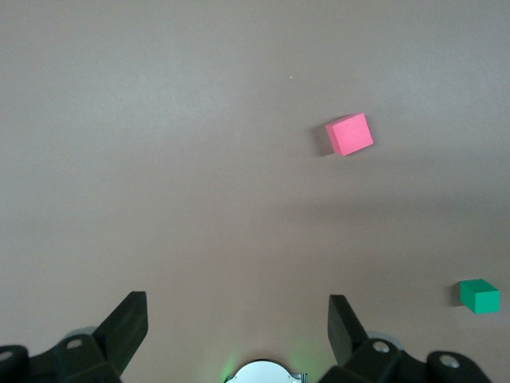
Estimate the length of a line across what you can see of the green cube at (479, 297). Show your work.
True size ≈ 7.1 cm
Edges: (479, 279), (479, 313)
Apparent size = 313 - 279 = 34 px
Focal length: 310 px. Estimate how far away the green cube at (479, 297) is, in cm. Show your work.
Distance = focal length · true size / apparent size = 310 · 7.1 / 34 = 64.7 cm
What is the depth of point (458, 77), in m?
0.586
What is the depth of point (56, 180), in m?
0.641
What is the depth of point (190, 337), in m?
0.720
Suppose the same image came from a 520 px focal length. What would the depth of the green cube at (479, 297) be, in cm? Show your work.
Distance = focal length · true size / apparent size = 520 · 7.1 / 34 = 108.6 cm
